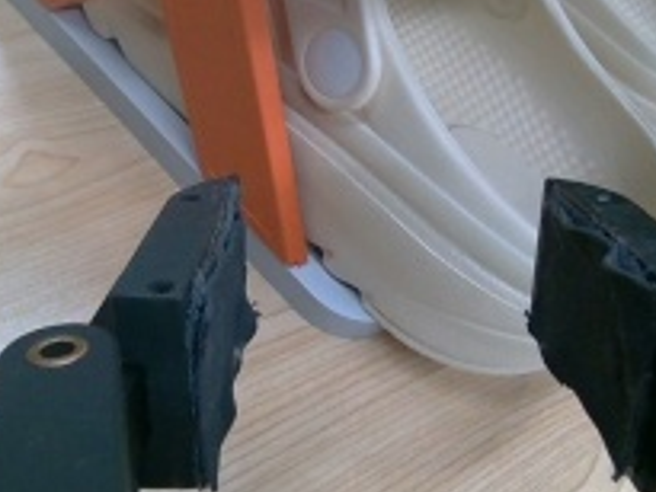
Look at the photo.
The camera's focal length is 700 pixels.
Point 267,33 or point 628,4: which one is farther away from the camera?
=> point 628,4
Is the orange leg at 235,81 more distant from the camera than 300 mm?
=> no
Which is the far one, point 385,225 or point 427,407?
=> point 427,407
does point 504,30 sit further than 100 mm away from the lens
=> yes
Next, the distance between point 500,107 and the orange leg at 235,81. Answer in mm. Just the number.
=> 87
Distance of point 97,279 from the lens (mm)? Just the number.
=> 187
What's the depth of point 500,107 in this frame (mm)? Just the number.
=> 212
